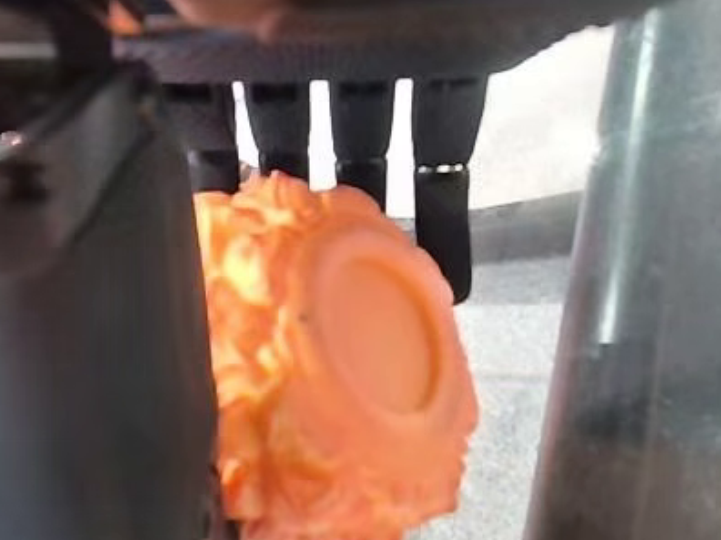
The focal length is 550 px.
Depth order question: does the spot at (592, 11) come after the spot at (383, 479) going away from the camera?
A) Yes
B) No
-> B
Depth order question: does the spot at (277, 531) come after the spot at (720, 50) going away from the camera?
A) Yes
B) No
-> B
Depth order question: does the spot at (392, 410) come after the spot at (647, 50) going away from the camera?
A) Yes
B) No
-> B
Determine whether the spot at (217, 317) is positioned at a distance of less than 15 cm from the camera.
A) Yes
B) No
-> A
If you stretched a string from the spot at (277, 531) straight to the spot at (592, 11), how long would it be?
A) 9 cm
B) 4 cm
C) 17 cm
-> A
